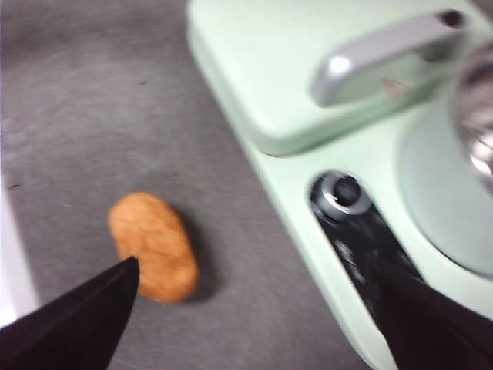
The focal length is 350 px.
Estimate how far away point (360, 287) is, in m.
0.247
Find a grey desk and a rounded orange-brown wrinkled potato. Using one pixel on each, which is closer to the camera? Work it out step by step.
Grey desk: pixel (93, 116), depth ≈ 34.7 cm
Rounded orange-brown wrinkled potato: pixel (152, 245), depth ≈ 25.3 cm
Comparison: 25.3 < 34.7
Closer: rounded orange-brown wrinkled potato
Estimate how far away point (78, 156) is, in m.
0.329
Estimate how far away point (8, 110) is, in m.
0.342
